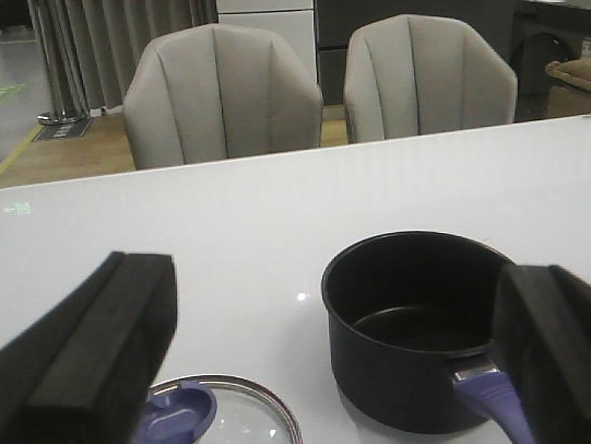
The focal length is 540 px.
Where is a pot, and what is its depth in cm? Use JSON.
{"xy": [409, 296], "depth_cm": 52.6}
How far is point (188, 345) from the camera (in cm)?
50.5
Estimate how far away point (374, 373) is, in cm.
38.9
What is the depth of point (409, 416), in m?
0.393
